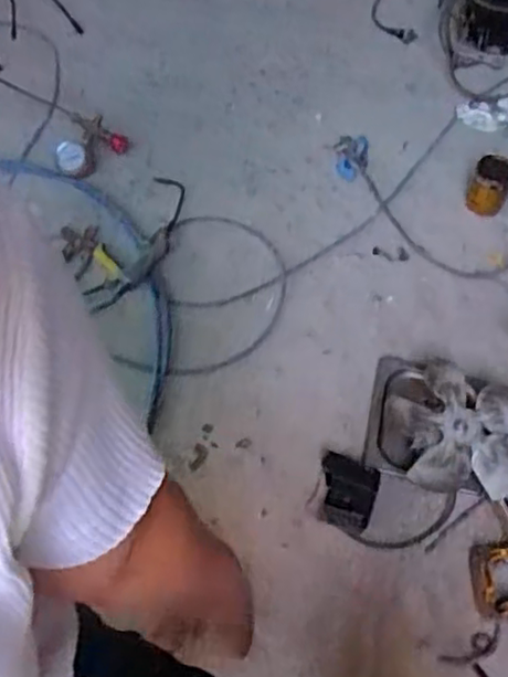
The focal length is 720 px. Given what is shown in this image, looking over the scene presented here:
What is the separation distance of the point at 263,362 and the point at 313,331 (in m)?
0.093

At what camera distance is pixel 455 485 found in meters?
0.854

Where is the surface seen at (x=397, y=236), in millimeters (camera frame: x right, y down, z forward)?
(237, -168, 1161)

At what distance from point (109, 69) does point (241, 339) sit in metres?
0.751

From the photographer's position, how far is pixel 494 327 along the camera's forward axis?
1061mm

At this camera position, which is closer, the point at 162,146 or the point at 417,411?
the point at 417,411

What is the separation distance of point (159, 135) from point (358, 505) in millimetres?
941

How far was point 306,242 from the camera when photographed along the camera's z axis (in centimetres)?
116.6

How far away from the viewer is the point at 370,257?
1.149 metres

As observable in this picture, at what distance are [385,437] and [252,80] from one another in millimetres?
899

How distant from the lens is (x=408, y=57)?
5.011 ft

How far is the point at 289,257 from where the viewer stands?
1.157 m

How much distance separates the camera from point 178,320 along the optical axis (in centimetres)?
107.8

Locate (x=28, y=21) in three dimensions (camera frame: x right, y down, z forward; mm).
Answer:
(-476, -670, 1500)

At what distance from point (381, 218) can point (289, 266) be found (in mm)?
182

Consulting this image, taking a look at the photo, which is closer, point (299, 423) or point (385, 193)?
point (299, 423)

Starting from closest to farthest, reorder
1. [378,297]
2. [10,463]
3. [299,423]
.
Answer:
[10,463] → [299,423] → [378,297]

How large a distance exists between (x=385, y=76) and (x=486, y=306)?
2.498 feet

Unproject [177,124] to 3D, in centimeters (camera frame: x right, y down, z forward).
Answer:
(-16.0, -44.7, 147.5)

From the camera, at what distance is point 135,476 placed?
33.2 cm

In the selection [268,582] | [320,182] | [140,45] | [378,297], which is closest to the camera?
[268,582]

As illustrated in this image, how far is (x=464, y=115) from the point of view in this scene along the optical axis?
133.4 centimetres

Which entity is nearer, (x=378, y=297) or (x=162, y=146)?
(x=378, y=297)
